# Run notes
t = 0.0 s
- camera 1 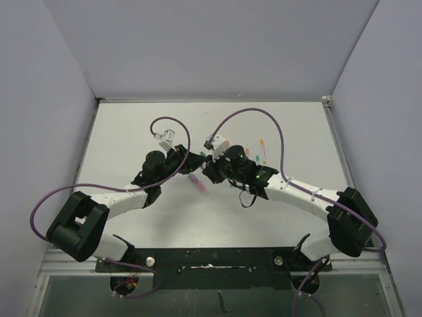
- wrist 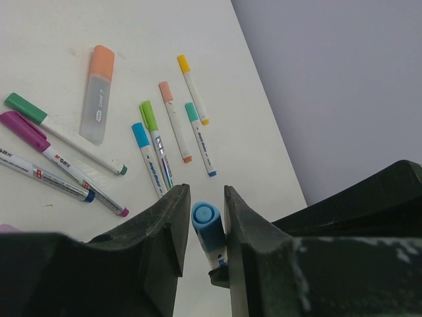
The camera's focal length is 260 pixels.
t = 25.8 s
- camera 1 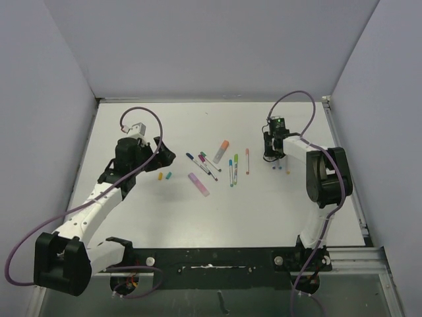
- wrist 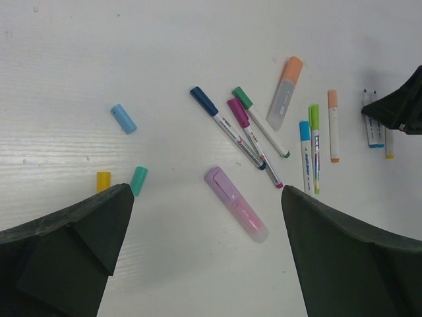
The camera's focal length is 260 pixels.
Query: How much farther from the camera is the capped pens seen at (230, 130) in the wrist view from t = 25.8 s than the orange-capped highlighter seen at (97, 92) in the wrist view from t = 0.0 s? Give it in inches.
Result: 2
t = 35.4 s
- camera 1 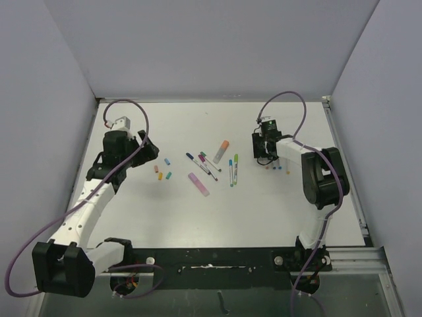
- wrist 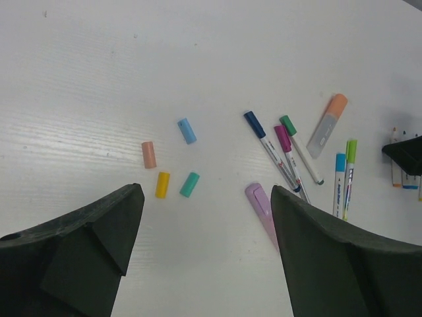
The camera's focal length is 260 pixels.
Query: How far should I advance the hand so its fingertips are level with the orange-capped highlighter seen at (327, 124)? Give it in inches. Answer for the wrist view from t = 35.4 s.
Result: 9
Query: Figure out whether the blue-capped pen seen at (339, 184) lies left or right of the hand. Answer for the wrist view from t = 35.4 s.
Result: right
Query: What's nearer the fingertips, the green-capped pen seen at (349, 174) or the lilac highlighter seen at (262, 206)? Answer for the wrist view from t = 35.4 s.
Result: lilac highlighter
